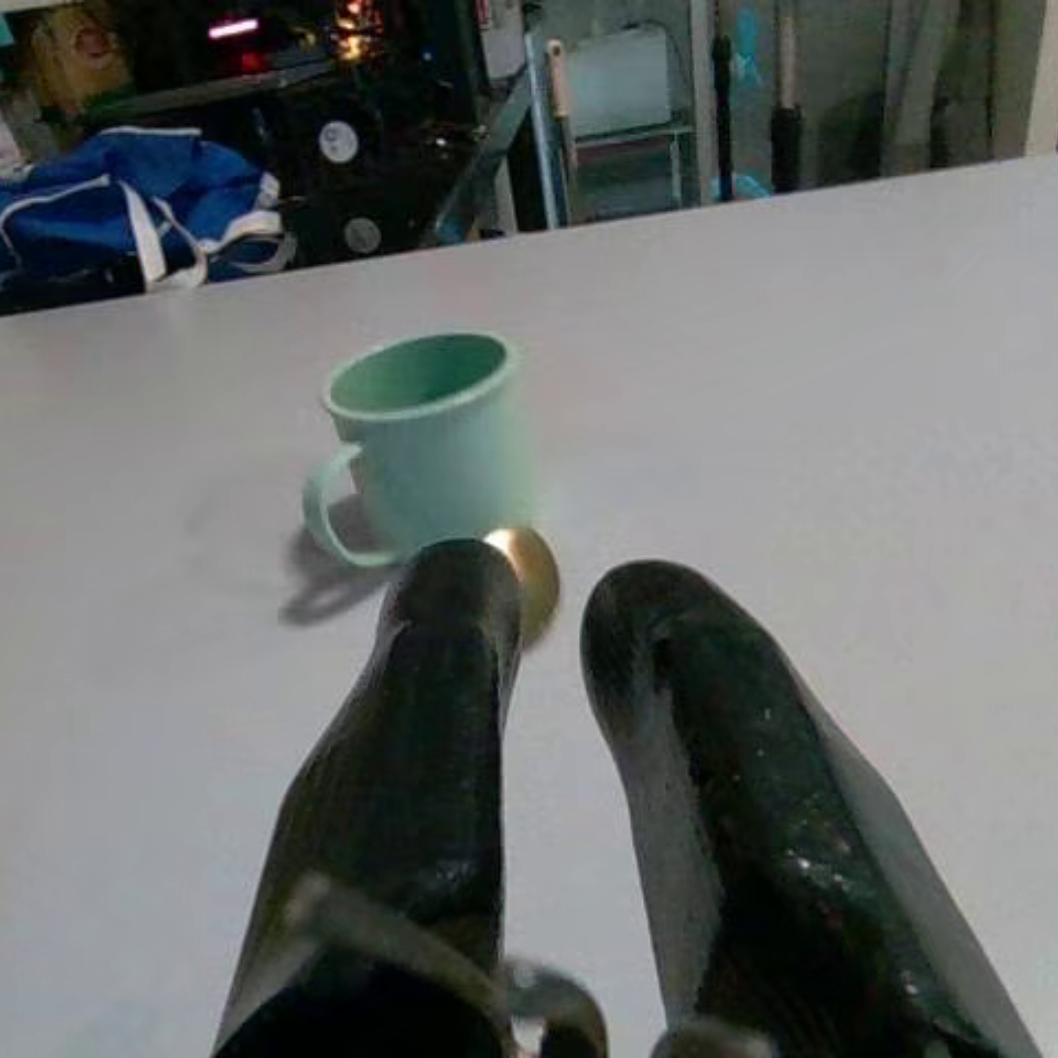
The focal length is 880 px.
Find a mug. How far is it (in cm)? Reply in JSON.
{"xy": [433, 446], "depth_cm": 32.9}
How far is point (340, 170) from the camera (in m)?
1.097
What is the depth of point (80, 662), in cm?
36.1
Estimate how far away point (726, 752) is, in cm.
6.6
